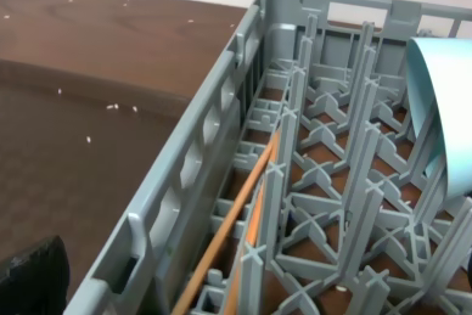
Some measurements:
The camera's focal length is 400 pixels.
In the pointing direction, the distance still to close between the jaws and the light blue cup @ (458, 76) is 15.8 cm.
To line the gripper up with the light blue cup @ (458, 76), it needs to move 11.4 cm right.
